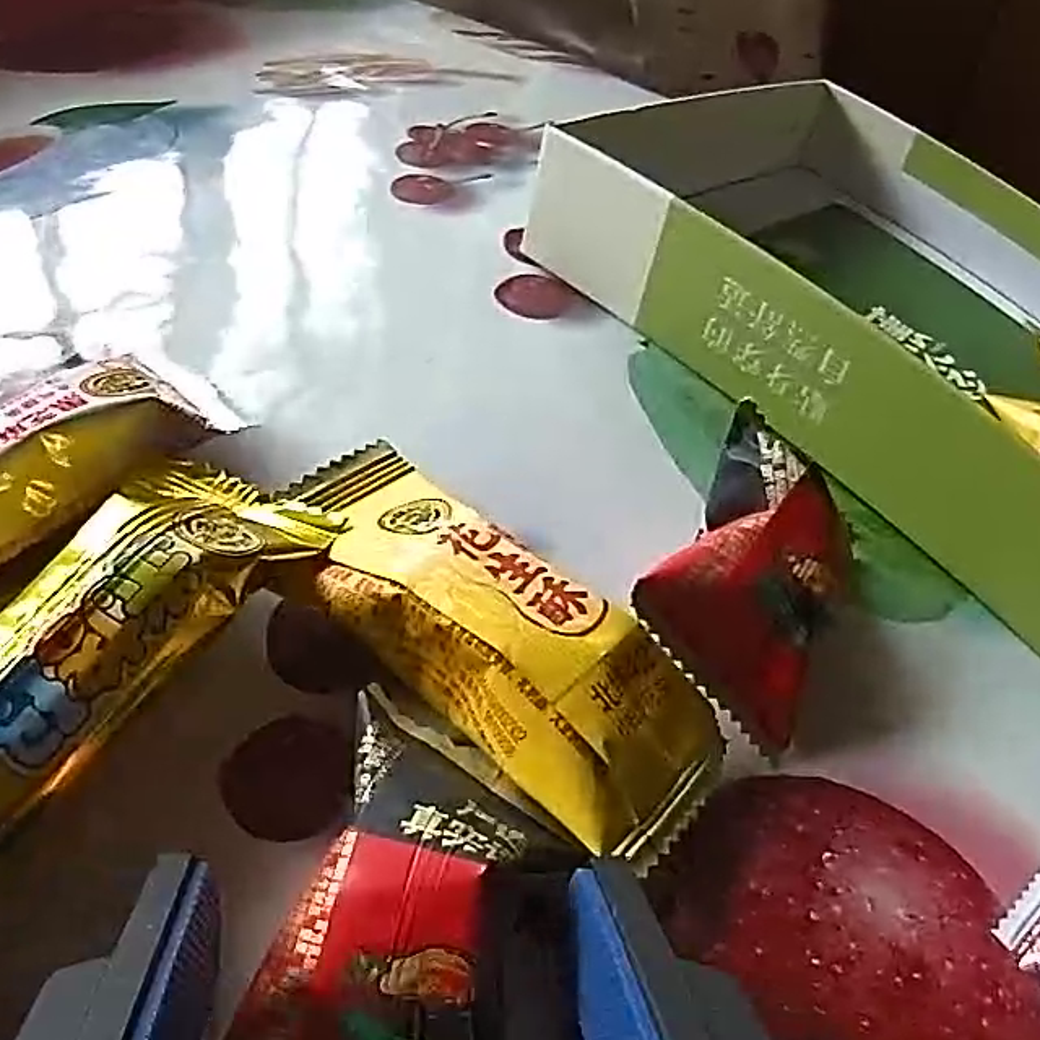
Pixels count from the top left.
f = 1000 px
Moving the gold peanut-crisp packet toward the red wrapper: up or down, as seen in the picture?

Down

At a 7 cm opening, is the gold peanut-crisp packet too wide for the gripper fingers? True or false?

False

